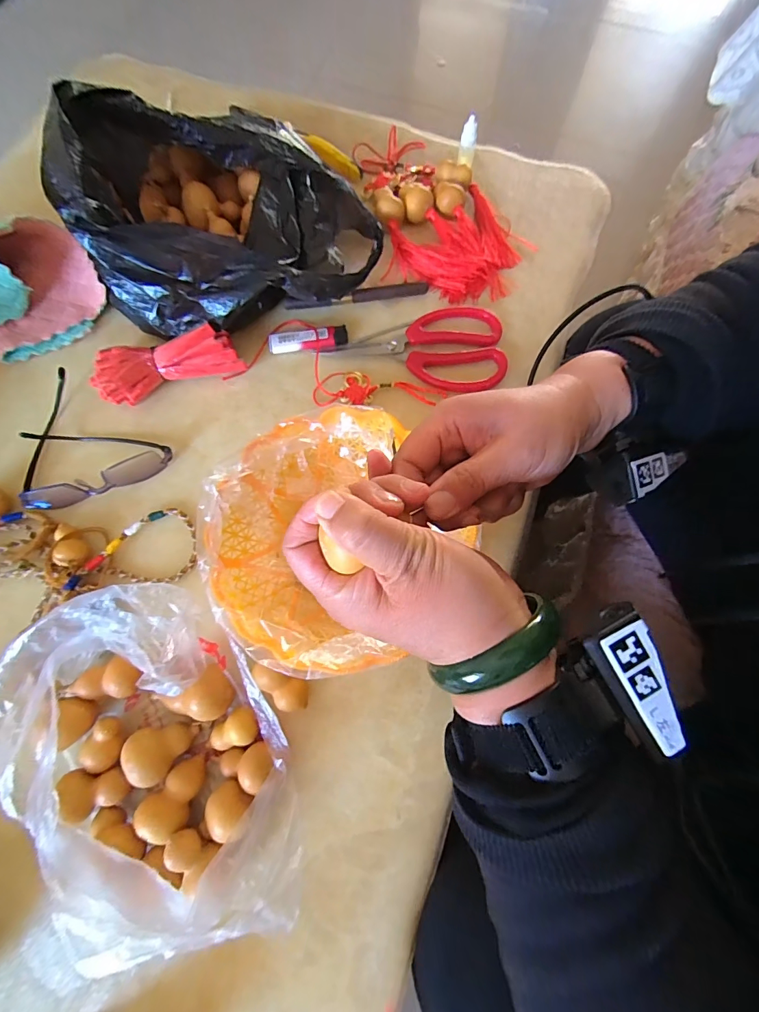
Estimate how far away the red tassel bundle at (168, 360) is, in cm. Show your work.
Endpoints: (91, 384), (235, 348)
Physical size ~ 14.5 cm
Apparent size = sqrt((235 - 91)**2 + (384 - 348)**2) = 148 px
Focal length ~ 410 px
Distance = focal length * physical size / apparent size = 410 * 14.5 / 148 = 40.2 cm
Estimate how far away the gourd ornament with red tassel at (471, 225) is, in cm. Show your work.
Endpoints: (367, 144), (493, 300)
Physical size ~ 22.9 cm
Apparent size = sqrt((493 - 367)**2 + (300 - 144)**2) = 201 px
Distance = focal length * physical size / apparent size = 410 * 22.9 / 201 = 46.7 cm
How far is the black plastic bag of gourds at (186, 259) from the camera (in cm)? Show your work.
Endpoints: (53, 209), (369, 209)
Physical size ~ 30.4 cm
Apparent size = 369 - 53 = 316 px
Distance = focal length * physical size / apparent size = 410 * 30.4 / 316 = 39.4 cm
